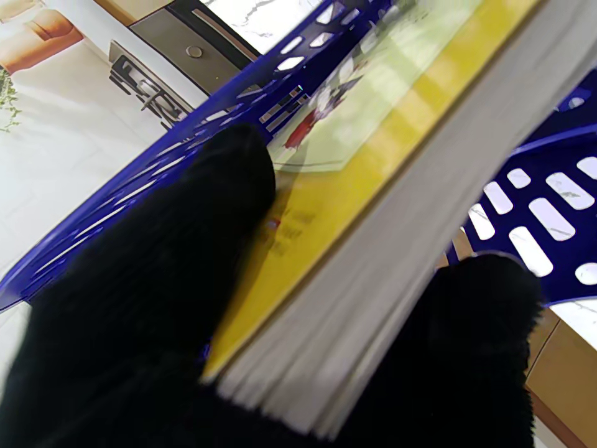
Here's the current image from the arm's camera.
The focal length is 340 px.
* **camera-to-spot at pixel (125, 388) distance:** 2.0 inches.
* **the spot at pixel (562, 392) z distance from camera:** 20.6 inches.
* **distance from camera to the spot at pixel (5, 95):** 21.7 inches.
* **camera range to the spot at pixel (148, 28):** 23.9 inches.
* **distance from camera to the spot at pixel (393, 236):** 2.4 inches.
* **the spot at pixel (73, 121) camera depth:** 21.3 inches.
